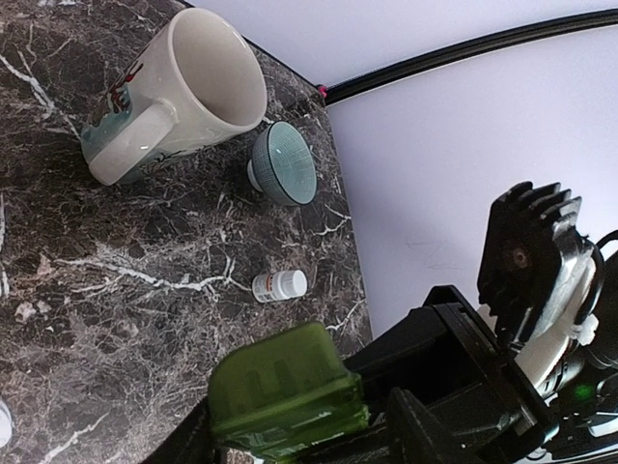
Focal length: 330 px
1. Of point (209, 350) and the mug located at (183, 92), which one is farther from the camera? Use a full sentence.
As for the mug located at (183, 92) and point (209, 350), the farther away is point (209, 350).
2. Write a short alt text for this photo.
A robot gripper holds a green container near a mug, a small bowl and a little white bottle on a dark marbled surface.
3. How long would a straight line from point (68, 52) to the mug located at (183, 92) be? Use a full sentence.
As the crow flies, point (68, 52) to the mug located at (183, 92) is 0.181 metres.
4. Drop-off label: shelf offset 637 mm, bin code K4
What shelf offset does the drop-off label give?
637 mm
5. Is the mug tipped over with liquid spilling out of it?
No, nothing is spilling.
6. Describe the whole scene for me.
A black gripper is holding a green, partly see-through container over a dark marbled surface with pale veins. A large white mug with a printed design, a small blue-green bowl and a small white bottle are also on the surface. Plain pale panels with a black edge stand behind them.
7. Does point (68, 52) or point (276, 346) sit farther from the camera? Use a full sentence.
Measured from the camera, the farther of point (68, 52) and point (276, 346) is point (68, 52).
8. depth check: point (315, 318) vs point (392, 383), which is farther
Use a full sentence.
Of point (315, 318) and point (392, 383), the one sitting further away is point (315, 318).
